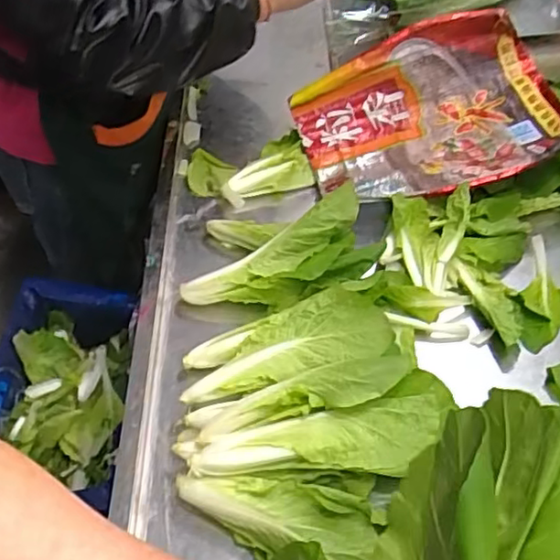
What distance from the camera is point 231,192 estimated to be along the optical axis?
0.768 meters

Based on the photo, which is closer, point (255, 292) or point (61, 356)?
point (255, 292)

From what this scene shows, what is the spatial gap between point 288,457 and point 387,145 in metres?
0.444

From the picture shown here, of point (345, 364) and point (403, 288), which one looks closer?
point (345, 364)

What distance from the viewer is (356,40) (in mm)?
835

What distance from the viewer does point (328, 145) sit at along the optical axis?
32.27 inches

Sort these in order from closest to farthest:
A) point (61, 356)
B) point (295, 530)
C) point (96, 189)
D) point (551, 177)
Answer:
point (295, 530) < point (551, 177) < point (96, 189) < point (61, 356)

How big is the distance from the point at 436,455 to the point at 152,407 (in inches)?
14.26

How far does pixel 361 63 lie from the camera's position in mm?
807

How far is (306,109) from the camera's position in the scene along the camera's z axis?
2.707ft

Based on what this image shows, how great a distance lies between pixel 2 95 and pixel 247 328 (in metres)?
0.463

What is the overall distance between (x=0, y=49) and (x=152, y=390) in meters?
0.452

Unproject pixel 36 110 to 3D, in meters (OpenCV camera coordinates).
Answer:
(-0.314, -0.219, 0.834)

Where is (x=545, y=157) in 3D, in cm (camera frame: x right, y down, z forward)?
(29.6, -13.6, 71.1)

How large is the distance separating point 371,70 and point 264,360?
1.392ft

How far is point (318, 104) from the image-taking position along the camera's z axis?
82.4 centimetres

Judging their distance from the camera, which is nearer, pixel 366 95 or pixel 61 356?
pixel 366 95

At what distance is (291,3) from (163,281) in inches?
14.36

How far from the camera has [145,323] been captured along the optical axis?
679mm

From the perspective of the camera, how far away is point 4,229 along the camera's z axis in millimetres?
1960

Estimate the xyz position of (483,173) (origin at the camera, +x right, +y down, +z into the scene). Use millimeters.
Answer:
(232, -121, 729)

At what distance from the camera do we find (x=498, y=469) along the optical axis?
28.5 centimetres

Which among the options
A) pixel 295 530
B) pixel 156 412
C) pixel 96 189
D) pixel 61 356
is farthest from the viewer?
pixel 61 356
